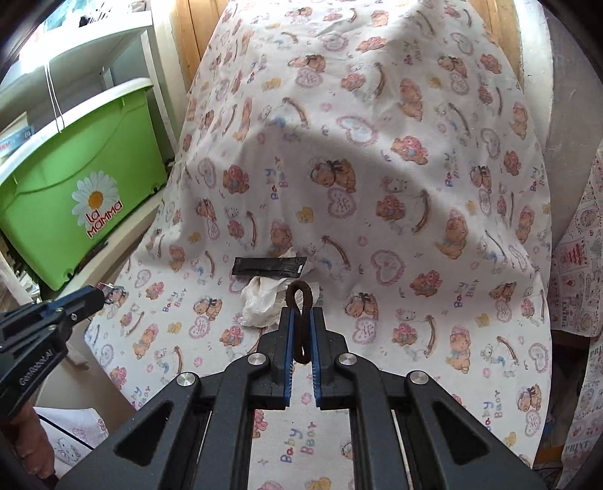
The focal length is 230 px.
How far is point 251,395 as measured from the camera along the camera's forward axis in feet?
0.195

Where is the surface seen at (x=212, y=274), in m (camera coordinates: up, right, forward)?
(-0.025, -0.109, 0.269)

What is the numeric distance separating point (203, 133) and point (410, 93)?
242mm

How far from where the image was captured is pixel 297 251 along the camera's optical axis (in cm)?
22.3

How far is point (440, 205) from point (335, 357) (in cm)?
13.9

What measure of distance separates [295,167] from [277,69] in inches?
4.23

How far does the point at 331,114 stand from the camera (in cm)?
16.0

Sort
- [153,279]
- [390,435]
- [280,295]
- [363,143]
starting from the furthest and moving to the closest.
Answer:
[153,279] > [280,295] > [363,143] > [390,435]

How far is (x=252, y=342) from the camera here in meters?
0.202

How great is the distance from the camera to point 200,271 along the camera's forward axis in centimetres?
27.4

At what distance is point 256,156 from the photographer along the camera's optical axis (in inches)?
7.38

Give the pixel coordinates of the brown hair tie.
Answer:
(300, 302)

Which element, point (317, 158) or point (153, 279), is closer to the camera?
point (317, 158)

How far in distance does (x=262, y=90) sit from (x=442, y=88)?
0.176m

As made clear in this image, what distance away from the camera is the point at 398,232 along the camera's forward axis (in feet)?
0.587

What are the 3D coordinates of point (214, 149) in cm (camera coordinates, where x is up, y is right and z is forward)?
(11.0, -9.2, 21.4)

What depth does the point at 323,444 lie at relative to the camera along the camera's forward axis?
12.6cm
